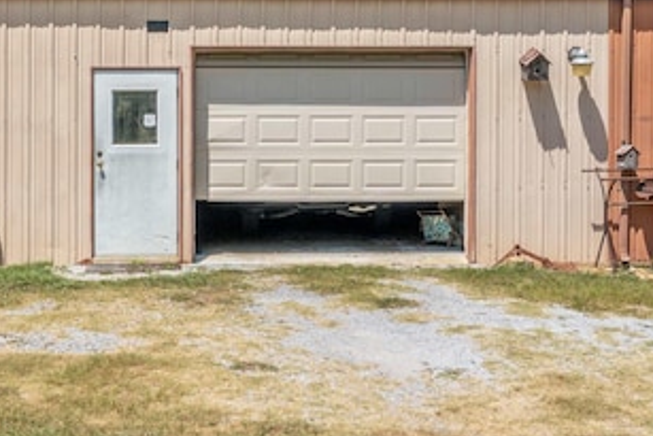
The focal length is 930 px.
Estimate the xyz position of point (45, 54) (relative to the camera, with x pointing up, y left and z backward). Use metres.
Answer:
(1.57, 2.71, -8.62)

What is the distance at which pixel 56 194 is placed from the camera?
8.78m

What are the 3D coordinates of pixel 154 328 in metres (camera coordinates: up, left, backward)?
(-0.79, 1.24, -6.65)

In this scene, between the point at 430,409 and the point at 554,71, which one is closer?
the point at 430,409

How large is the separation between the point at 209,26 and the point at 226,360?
4.06 meters

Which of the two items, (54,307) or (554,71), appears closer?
(54,307)

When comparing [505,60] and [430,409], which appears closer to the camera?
[430,409]

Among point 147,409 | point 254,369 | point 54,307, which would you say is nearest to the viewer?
point 147,409

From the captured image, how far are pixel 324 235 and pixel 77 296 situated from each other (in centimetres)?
394

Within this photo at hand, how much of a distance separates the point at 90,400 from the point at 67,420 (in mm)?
348

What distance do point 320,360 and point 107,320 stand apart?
1.78 meters

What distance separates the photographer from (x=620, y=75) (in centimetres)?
942

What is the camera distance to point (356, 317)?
7.19 metres

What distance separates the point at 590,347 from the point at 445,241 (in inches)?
146

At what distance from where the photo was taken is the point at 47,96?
8.66 meters

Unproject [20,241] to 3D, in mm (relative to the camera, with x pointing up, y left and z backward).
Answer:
(-239, 2965, -8762)

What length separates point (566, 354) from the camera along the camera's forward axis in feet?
21.1

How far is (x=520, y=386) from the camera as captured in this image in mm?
5681

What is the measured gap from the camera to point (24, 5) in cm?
852

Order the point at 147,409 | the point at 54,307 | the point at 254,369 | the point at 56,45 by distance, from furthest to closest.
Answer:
the point at 56,45, the point at 54,307, the point at 254,369, the point at 147,409

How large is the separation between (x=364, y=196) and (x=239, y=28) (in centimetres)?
215

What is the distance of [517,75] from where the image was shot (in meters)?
9.38

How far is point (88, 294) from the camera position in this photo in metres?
7.64
